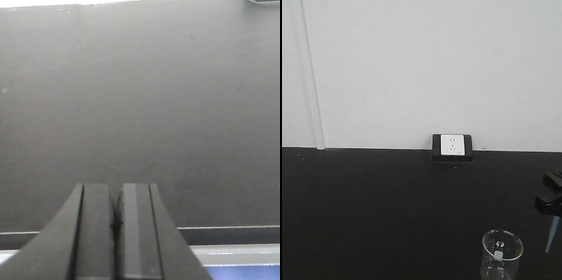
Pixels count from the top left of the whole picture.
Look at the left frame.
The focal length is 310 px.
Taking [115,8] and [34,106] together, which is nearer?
[34,106]

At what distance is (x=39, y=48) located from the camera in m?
0.574

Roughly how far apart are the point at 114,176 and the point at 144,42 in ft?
1.160

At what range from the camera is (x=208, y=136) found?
34.3 cm

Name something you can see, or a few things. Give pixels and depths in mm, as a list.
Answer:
- black worktop (113, 102): 407 mm

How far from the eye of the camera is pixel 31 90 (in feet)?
1.453

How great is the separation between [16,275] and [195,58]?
0.481 metres

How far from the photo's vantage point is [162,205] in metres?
0.104

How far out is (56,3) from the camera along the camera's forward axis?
921 millimetres

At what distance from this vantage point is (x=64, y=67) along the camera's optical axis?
0.497 metres

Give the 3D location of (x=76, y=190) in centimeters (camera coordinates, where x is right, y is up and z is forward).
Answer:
(-2.3, -1.8, 11.1)

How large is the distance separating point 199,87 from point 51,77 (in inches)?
8.84

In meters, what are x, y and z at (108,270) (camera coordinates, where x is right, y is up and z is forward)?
(-0.008, -0.032, 0.077)

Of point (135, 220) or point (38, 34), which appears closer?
point (135, 220)

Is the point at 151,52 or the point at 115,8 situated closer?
the point at 151,52

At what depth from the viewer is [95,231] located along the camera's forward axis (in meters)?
0.090

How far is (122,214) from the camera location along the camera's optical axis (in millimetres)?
98

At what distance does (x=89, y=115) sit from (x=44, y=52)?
241 mm
